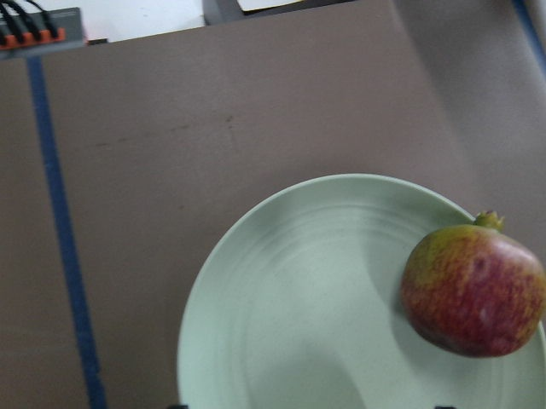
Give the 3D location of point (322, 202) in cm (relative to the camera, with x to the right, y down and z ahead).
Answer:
(3.3, -0.1, 26.9)

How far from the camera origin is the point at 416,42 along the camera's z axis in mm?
329

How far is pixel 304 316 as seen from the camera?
0.862 ft

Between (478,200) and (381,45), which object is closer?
(478,200)

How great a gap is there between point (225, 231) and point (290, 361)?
0.097 metres

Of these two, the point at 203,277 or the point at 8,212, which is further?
the point at 8,212

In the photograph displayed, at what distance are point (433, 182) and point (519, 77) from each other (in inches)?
5.04

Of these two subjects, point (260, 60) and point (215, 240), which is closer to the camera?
point (215, 240)

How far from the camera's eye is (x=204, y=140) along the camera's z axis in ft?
0.957

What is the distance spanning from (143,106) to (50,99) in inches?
2.63

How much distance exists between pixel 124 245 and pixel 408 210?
19.8cm

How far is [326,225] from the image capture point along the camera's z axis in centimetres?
27.4

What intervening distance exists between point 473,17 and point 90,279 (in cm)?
37.1

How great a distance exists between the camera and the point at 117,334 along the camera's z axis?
25.6 centimetres

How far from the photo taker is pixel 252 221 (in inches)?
9.86

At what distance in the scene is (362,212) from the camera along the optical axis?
276 mm

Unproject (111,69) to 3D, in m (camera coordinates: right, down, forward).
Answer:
(-0.123, -0.101, 0.297)

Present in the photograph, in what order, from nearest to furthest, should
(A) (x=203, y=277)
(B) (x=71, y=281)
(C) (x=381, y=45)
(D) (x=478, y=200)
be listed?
(A) (x=203, y=277) → (B) (x=71, y=281) → (D) (x=478, y=200) → (C) (x=381, y=45)

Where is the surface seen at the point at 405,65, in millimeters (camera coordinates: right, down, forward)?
(108, -113, 323)

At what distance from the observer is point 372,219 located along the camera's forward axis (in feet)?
0.912

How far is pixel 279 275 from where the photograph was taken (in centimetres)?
26.7

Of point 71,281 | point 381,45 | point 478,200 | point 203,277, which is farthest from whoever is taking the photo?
point 381,45
